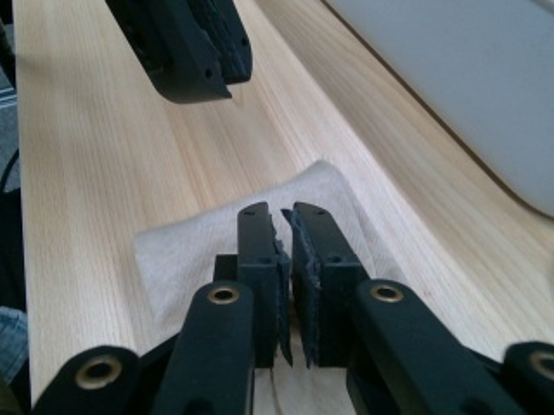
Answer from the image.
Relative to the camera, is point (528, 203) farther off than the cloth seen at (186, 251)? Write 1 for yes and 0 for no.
1
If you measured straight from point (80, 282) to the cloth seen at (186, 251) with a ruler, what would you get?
5.0 cm.
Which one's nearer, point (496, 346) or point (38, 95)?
Point (496, 346).
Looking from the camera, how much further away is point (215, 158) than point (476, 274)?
3.1 cm.
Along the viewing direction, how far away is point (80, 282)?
15.8 cm.
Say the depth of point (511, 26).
15.1 cm.
